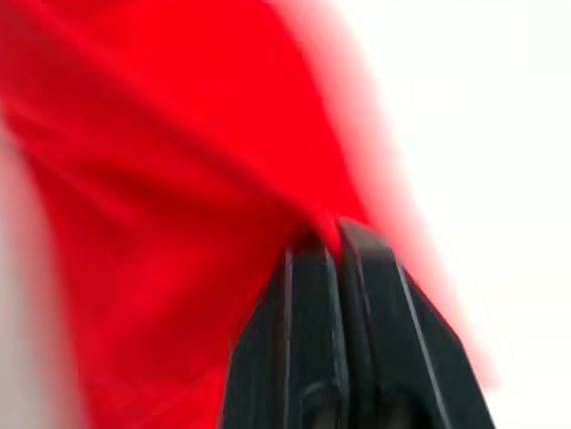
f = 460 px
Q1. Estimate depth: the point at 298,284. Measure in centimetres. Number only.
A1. 7

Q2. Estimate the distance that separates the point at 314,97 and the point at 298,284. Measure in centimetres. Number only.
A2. 19

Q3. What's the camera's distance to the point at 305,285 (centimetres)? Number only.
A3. 7

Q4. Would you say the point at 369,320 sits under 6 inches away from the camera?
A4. yep

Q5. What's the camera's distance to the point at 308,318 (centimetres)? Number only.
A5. 6

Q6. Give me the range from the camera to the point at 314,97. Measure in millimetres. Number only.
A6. 239

